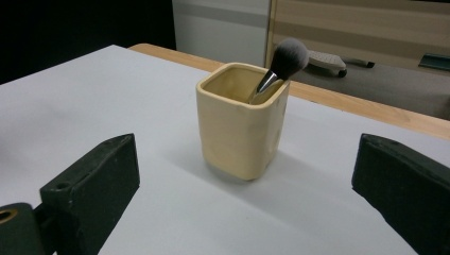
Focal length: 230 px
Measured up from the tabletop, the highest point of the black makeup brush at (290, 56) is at 147 mm.
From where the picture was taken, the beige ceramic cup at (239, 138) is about 230 mm away.
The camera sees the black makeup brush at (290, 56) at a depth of 222 mm.
